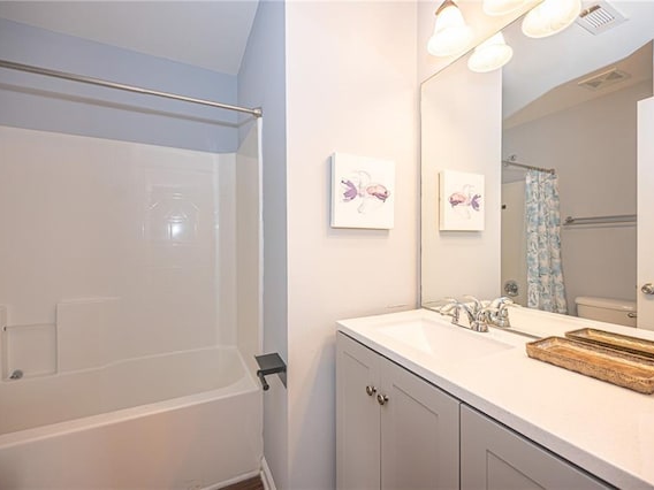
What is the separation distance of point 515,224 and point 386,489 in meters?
1.00

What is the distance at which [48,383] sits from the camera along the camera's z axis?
72.0 inches

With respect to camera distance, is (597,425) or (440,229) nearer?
(597,425)

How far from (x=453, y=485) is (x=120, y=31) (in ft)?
8.99

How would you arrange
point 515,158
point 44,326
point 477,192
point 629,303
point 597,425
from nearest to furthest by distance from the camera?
point 597,425, point 629,303, point 515,158, point 477,192, point 44,326

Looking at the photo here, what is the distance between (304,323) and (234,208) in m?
1.41

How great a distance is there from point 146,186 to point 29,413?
1501mm

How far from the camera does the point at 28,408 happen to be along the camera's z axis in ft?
5.77

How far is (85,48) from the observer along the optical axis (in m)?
1.94

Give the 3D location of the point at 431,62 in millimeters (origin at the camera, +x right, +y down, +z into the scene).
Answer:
(505, -879, 1377)

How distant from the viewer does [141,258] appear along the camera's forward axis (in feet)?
6.84

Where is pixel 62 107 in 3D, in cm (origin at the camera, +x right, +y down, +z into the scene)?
(-165, -86, 189)

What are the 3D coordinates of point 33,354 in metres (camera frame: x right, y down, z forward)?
(-1.76, 0.66, 1.83)

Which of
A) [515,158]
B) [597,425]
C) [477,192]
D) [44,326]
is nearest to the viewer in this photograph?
[597,425]

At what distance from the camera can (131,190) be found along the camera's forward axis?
2057 millimetres

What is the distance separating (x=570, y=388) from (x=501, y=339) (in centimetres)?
34

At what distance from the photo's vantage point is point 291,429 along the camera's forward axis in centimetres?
121

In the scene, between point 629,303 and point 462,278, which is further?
point 462,278

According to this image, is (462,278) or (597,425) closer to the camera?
(597,425)

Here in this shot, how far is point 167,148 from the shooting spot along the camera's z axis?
2.15 m

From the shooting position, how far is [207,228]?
228 centimetres

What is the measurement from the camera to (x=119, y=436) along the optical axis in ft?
4.26

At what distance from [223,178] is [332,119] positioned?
134 cm
